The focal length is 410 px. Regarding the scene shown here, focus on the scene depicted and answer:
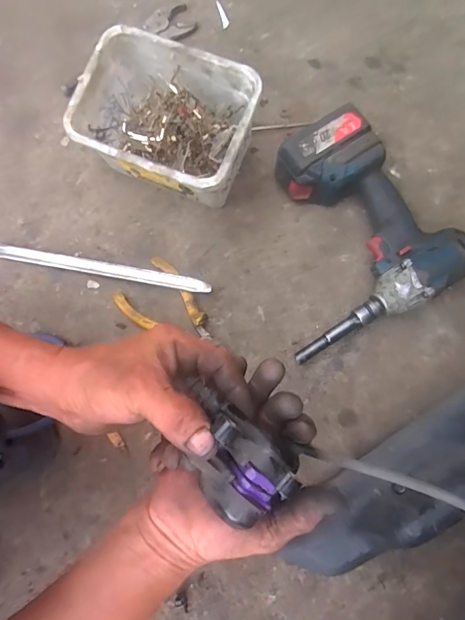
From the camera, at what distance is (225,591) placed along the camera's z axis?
0.424m

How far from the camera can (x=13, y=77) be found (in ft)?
2.029

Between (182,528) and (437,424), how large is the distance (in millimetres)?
298

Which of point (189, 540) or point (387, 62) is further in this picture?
point (387, 62)

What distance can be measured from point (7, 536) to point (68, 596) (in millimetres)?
240

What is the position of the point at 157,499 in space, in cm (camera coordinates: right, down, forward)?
(-5.2, 13.3, 28.7)

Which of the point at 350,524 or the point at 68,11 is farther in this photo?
the point at 68,11

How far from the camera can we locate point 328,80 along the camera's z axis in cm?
59.1

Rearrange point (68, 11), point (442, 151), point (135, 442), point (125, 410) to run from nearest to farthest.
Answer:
point (125, 410)
point (135, 442)
point (442, 151)
point (68, 11)

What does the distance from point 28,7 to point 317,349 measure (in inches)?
27.49

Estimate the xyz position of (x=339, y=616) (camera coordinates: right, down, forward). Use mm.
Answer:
(109, 313, 411)

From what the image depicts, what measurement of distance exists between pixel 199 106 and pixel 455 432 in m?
0.464

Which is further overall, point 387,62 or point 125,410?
point 387,62

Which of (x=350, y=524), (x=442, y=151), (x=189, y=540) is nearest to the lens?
(x=189, y=540)

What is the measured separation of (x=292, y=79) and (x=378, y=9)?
193 millimetres

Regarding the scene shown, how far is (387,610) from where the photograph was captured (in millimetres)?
411

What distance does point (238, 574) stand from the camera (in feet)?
1.410

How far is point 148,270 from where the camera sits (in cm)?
50.2

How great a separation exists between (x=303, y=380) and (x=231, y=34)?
0.529 metres

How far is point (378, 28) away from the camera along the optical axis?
0.620 m

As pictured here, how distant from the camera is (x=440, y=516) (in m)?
0.337

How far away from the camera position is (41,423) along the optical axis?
1.354ft

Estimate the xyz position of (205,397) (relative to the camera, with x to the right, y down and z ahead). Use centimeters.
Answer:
(-1.8, 5.7, 27.0)
